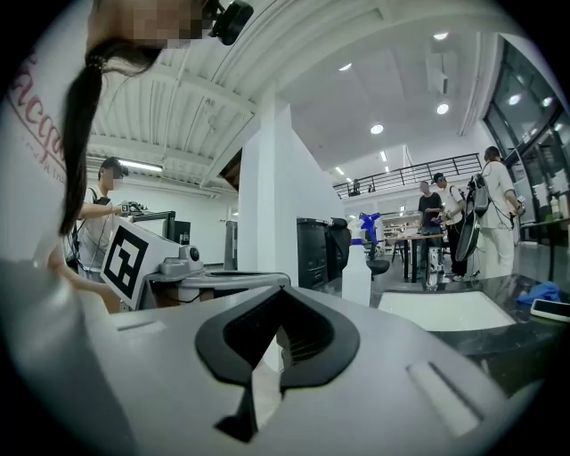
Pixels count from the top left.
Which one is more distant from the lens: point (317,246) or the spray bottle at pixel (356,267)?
Point (317,246).
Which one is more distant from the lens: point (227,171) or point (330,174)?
Point (330,174).
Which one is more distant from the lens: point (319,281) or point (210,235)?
Point (210,235).
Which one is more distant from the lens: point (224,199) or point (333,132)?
Point (333,132).
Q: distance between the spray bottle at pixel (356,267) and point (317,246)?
111 cm.
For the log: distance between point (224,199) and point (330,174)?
622 cm.
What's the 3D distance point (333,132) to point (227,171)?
467 cm.
